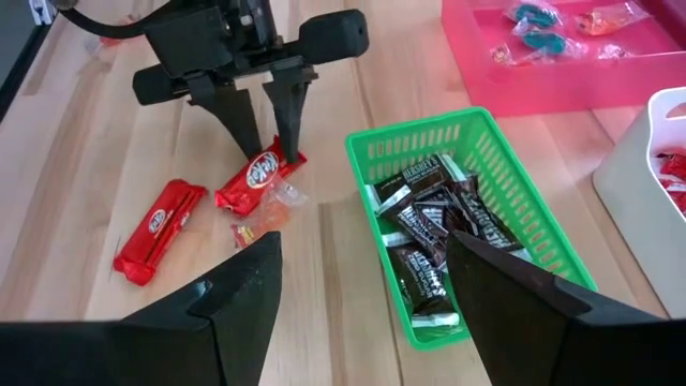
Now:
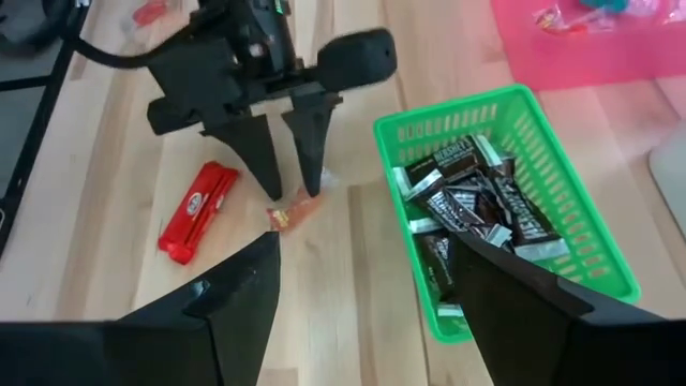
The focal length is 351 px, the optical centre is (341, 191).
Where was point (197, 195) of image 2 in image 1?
[161, 212]
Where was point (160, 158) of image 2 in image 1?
[121, 172]
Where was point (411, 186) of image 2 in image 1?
[380, 202]
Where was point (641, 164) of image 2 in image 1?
[587, 184]
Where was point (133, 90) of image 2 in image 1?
[95, 107]
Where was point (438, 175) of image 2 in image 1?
[408, 190]
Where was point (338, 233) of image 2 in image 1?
[308, 249]
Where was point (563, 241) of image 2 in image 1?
[525, 250]
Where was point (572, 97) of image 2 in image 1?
[524, 123]
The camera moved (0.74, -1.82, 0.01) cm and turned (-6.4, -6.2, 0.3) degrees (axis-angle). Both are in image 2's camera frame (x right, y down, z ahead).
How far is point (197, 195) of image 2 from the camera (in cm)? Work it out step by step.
Match in image 1: (161, 212)
Lens distortion: small
Corrected for the turn = (161, 212) rotated by (6.4, 6.2, -0.3) degrees = (207, 173)
Disparity in y = 173 - 195 = -22 px
Pixels from centre = 173 - 191 = -18 px
Depth = (focal length * move down - pixels from centre * move ahead) / disparity = (351 * (-1.82) - (-18) * 0.01) / (-22) = (-638.82 - (-0.18)) / (-22) = -638.64 / (-22) = 29.0 cm
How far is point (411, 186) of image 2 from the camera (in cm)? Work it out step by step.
Match in image 1: (380, 202)
Lens distortion: small
Corrected for the turn = (380, 202) rotated by (6.4, 6.2, -0.3) degrees = (419, 162)
Disparity in y = 162 - 186 = -24 px
Pixels from centre = 162 - 191 = -29 px
Depth = (focal length * move down - pixels from centre * move ahead) / disparity = (351 * (-1.82) - (-29) * 0.01) / (-24) = (-638.82 - (-0.29)) / (-24) = -638.53 / (-24) = 26.6 cm
